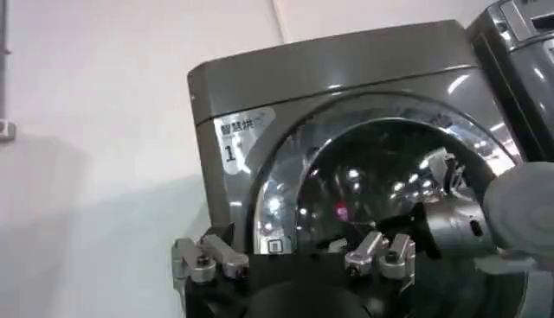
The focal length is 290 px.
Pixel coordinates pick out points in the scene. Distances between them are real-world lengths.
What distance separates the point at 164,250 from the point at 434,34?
1248 mm

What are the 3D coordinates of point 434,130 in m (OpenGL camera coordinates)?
(0.307, 0.057, -0.549)

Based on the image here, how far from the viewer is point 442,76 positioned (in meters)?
0.657

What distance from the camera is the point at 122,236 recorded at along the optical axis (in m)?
1.235

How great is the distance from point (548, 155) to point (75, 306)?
1.615 meters

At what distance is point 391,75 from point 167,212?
42.09 inches

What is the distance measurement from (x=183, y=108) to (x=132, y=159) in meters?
0.339

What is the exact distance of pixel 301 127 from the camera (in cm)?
54.6

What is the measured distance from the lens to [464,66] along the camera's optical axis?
0.673m

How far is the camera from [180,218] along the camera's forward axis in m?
1.279

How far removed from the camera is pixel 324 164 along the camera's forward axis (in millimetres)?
548

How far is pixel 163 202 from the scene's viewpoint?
1289 millimetres

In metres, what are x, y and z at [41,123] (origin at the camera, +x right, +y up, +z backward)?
(-1.096, 0.171, -1.332)

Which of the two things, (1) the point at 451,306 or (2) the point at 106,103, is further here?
(2) the point at 106,103

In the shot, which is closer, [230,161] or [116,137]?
[230,161]

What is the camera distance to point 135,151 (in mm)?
1337

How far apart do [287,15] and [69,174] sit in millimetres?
1376

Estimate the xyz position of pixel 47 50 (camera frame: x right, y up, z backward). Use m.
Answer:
(-1.150, 0.550, -1.430)

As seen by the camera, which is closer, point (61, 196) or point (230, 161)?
point (230, 161)

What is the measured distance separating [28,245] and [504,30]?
1811 millimetres

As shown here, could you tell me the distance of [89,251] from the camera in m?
1.206
